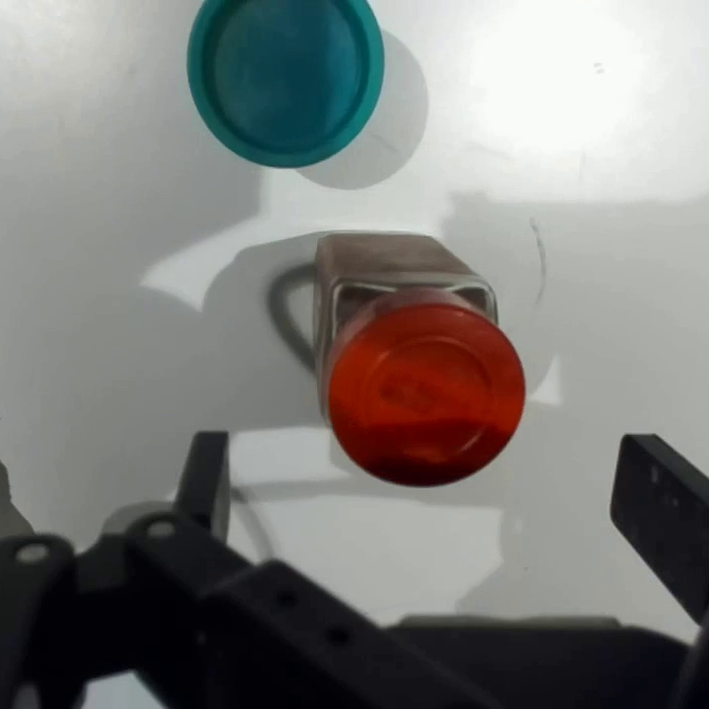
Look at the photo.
### Before I do anything, I need to know how wide the lid at (427, 380) is. Use cm. Round it. Return JSON.
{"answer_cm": 4}

